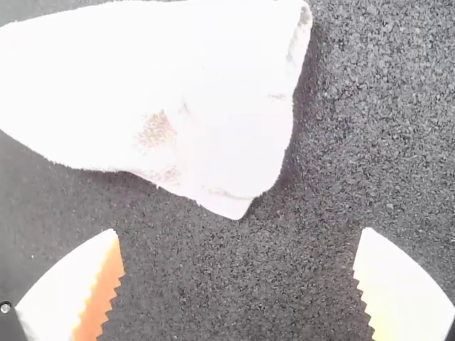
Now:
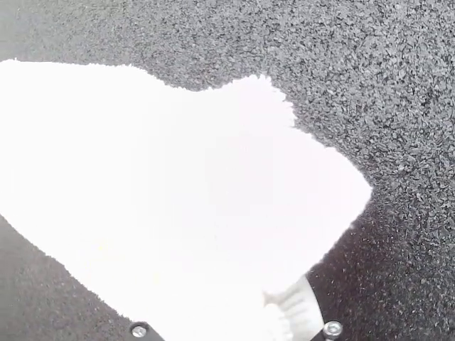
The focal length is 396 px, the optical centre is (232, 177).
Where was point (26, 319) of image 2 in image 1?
[18, 226]
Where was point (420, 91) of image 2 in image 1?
out of view
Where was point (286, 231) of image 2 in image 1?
[211, 64]
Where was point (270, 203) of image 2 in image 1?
[200, 50]
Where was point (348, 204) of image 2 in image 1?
[247, 37]
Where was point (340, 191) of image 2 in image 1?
[242, 31]
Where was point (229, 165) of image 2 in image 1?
[174, 36]
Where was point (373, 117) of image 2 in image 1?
out of view
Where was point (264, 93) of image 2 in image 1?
out of view
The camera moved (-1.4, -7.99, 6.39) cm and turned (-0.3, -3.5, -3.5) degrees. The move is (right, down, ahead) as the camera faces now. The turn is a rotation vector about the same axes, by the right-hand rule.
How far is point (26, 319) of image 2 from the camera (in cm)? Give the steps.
Same point in image 1: (18, 226)
Lens distortion: too large to triangulate
Depth ≈ 24.6 cm
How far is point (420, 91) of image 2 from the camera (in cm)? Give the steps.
Same point in image 1: out of view, so can't triangulate
Depth ≈ 11.1 cm
